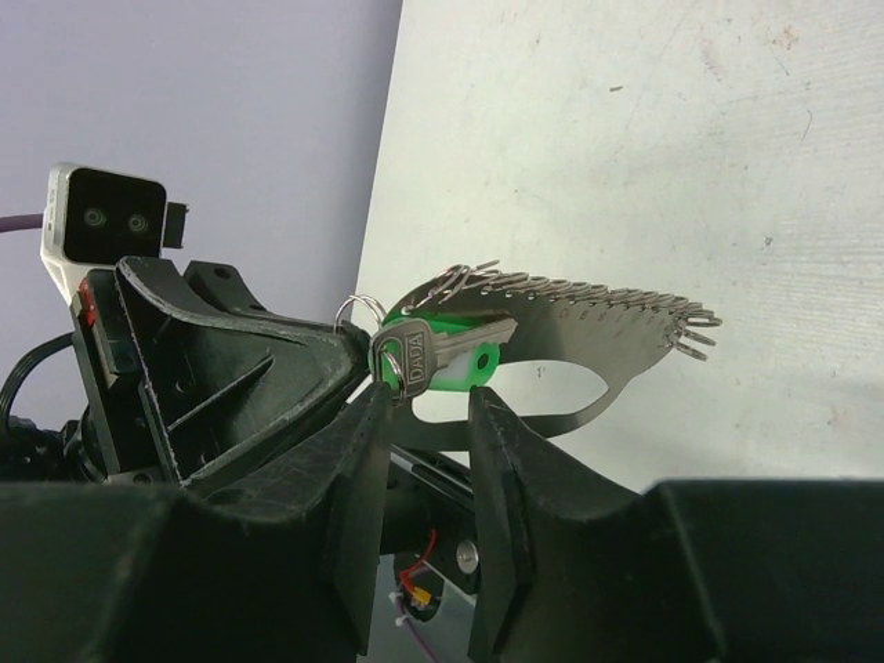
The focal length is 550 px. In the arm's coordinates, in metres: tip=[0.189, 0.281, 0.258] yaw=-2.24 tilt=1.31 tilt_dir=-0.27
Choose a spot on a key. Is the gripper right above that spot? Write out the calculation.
Key: pixel (421, 351)
Spot straight below the gripper: (817, 427)
Gap right in the image ≈ -0.005 m
Gap up in the image ≈ 0.015 m
Image right, in the arm's axes = (cos(yaw), sin(yaw)) = (cos(-2.24), sin(-2.24)) = (-0.620, -0.784)
Image up, in the arm's axes = (-sin(yaw), cos(yaw)) = (0.784, -0.620)
Move = gap right × image right + gap up × image up = -0.005 × (-0.620, -0.784) + 0.015 × (0.784, -0.620) = (0.015, -0.005) m
New position = tip + move = (0.189, 0.281) + (0.015, -0.005) = (0.204, 0.276) m
Distance to move = √(0.015² + (-0.005)²) = 0.016 m
Lined up (within 0.02 m)? 0.016 < 0.02, so yes
